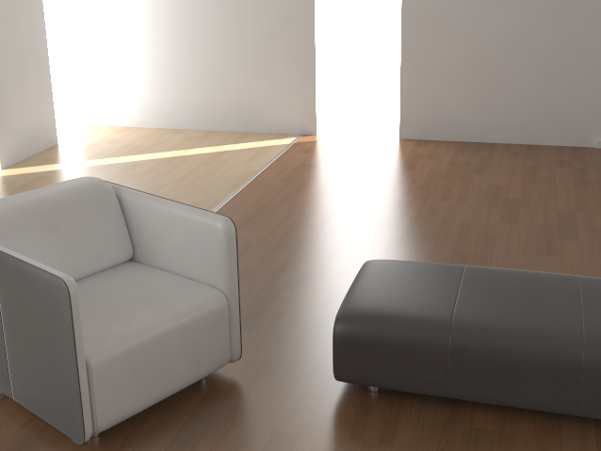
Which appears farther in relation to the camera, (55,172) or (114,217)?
(55,172)

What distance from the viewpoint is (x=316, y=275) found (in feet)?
14.0

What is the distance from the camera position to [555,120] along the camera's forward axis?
6544 mm

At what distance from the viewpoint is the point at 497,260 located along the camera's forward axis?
14.6ft

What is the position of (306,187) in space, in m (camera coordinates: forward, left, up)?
(5.69, -0.04, 0.26)

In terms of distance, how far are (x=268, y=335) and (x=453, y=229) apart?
1.65 metres

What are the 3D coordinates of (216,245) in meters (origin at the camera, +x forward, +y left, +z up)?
(3.16, 0.32, -0.07)

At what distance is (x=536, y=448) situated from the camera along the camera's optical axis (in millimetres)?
2887

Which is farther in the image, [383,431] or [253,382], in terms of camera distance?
[253,382]

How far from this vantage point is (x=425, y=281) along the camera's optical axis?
333 centimetres

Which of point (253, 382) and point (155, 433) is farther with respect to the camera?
point (253, 382)

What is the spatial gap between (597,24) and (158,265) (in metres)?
4.27

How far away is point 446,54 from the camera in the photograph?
6.59 metres

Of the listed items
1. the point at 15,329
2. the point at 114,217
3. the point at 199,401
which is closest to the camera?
the point at 15,329

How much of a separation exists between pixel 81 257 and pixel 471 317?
59.9 inches

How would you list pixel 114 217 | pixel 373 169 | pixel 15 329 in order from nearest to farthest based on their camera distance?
pixel 15 329, pixel 114 217, pixel 373 169

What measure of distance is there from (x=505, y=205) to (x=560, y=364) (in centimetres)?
248

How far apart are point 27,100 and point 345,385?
4.33 meters

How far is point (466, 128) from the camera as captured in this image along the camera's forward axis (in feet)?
22.1

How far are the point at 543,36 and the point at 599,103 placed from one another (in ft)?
2.17

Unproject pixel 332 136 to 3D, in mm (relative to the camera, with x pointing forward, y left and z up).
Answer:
(7059, -273, 757)

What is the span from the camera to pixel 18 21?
6.31 metres

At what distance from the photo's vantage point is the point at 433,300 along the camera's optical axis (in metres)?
3.16
